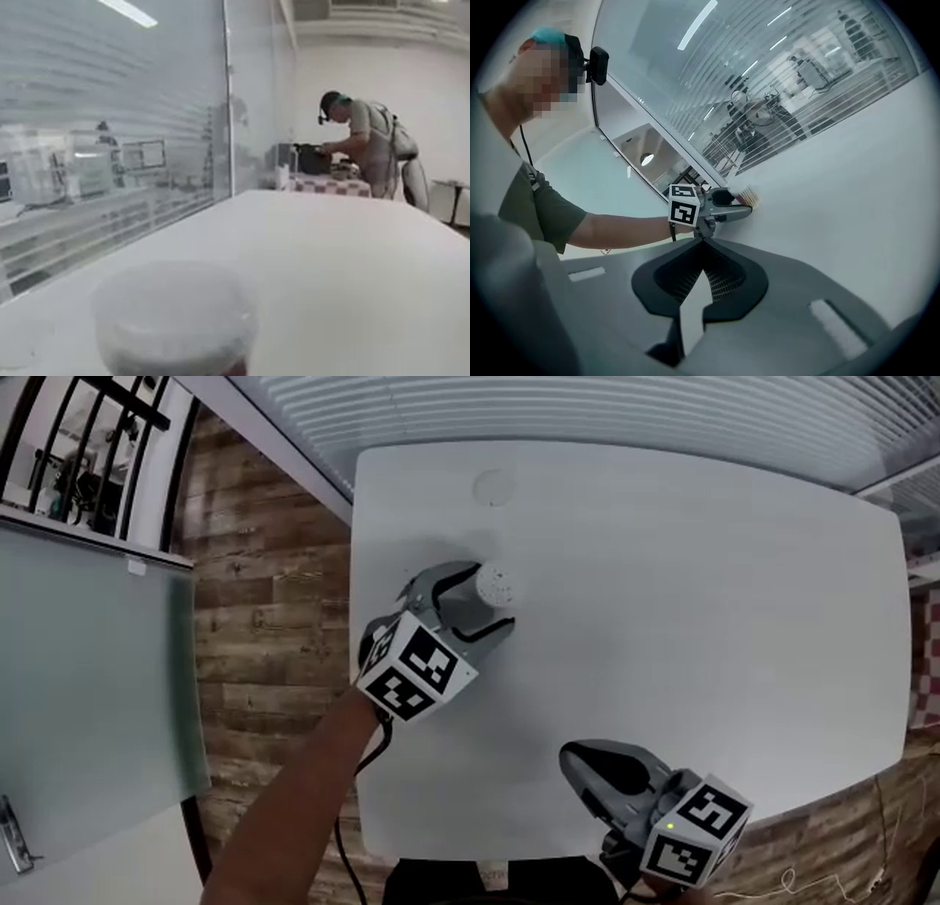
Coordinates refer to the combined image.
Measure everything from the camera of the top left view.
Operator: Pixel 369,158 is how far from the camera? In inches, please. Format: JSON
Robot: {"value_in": 66.4}
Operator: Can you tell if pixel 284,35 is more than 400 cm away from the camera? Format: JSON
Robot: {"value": false}
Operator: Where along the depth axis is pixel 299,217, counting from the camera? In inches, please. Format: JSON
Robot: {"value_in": 23.8}
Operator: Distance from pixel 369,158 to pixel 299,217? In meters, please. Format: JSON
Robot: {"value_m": 1.333}
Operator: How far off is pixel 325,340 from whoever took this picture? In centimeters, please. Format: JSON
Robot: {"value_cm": 17.4}
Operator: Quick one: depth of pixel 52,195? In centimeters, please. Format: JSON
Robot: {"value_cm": 27.8}
